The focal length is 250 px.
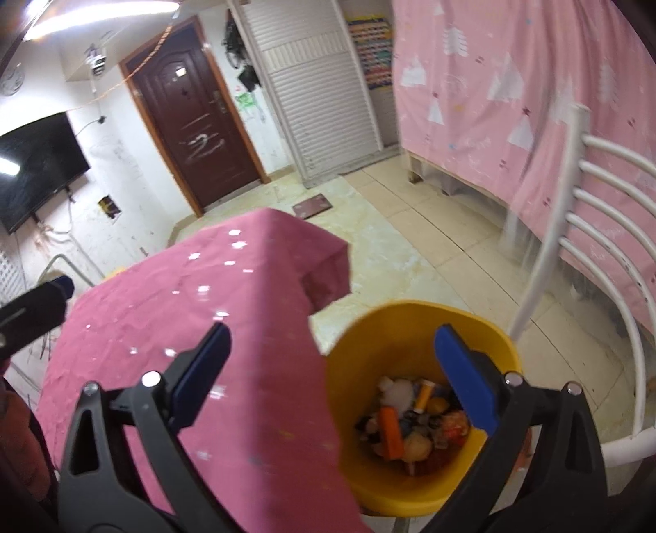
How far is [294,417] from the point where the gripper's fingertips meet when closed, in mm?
83

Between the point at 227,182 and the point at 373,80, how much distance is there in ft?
5.709

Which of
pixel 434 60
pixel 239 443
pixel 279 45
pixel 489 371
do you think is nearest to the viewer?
pixel 489 371

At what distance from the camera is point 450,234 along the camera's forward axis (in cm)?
121.2

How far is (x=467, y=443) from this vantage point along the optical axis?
0.247m

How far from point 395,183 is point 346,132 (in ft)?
1.977

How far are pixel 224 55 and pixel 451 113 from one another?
203.9cm

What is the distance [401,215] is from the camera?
1.454m

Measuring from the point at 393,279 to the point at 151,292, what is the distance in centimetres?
100.4

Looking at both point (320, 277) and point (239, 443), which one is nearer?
point (239, 443)

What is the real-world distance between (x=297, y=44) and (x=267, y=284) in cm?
192.8

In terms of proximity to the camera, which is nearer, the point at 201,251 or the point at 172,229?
the point at 201,251

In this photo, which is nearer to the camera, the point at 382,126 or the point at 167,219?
the point at 382,126

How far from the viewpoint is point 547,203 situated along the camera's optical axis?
2.157ft

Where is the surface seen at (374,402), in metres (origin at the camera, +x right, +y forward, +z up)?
(0.069, 0.368, -0.240)

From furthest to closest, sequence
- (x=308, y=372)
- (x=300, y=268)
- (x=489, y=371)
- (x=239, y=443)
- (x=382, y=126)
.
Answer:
(x=382, y=126), (x=300, y=268), (x=308, y=372), (x=239, y=443), (x=489, y=371)

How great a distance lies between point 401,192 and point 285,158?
1370mm

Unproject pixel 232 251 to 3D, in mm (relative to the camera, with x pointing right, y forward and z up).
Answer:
(-110, 264, 8)

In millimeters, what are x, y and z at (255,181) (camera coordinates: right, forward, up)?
(-814, 2505, 813)

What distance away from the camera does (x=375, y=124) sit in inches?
73.49

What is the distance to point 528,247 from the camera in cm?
81.6

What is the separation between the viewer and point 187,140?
2.009 metres

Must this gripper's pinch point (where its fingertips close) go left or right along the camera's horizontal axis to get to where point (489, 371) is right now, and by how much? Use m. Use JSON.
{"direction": "right", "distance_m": 0.053}

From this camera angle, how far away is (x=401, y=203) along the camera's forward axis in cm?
153.3

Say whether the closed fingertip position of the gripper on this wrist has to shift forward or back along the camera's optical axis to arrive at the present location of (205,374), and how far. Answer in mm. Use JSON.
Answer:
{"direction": "back", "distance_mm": 50}

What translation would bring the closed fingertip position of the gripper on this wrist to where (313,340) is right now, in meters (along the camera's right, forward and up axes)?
(-0.021, 0.125, -0.049)

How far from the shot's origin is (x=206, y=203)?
2.455 metres
